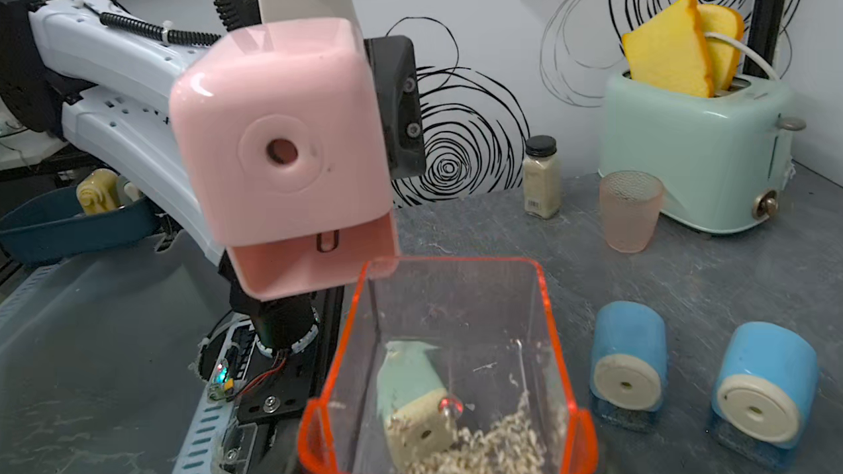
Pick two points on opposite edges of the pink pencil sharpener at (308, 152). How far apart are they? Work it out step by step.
Physical span: about 5.2 cm
Opposite edges: (189, 178), (382, 137)
Span in the image = sqrt((382 - 189)^2 + (178 - 137)^2) = 197 px
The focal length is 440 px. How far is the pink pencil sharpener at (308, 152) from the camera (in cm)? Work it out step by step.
Depth = focal length * physical span / span in the image = 440 * 5.2 / 197 = 11.6 cm
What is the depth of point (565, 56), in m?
0.732
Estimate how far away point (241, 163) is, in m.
0.116
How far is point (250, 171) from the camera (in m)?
0.117
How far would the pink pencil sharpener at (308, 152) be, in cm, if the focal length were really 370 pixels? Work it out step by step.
Depth = focal length * physical span / span in the image = 370 * 5.2 / 197 = 9.8 cm
